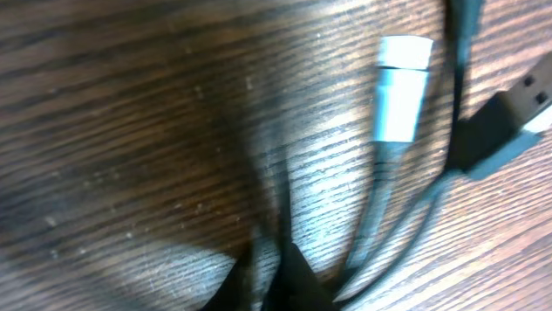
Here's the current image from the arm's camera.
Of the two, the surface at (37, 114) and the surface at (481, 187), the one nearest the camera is the surface at (37, 114).
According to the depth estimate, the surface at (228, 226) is 8.9 cm from the camera.
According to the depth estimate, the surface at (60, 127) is 6.6 cm from the camera.
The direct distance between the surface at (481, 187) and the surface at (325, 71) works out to 8.1 cm.
